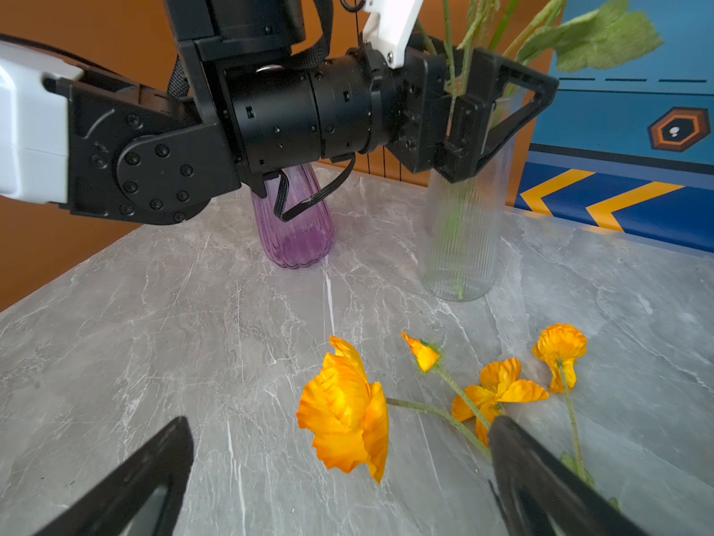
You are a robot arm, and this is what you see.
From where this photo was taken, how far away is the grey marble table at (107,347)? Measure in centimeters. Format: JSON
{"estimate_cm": 36.1}
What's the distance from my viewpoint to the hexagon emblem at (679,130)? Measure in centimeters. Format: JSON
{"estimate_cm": 34.1}
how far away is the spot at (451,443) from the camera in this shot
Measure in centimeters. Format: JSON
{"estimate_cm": 25.5}
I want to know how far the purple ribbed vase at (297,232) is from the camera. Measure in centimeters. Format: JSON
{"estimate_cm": 38.3}
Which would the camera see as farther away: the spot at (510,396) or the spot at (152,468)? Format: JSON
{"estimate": "spot at (510,396)"}
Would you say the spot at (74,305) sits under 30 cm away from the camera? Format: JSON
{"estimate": false}
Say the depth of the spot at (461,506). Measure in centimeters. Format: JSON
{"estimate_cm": 22.6}
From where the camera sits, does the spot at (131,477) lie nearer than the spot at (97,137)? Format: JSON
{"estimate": true}
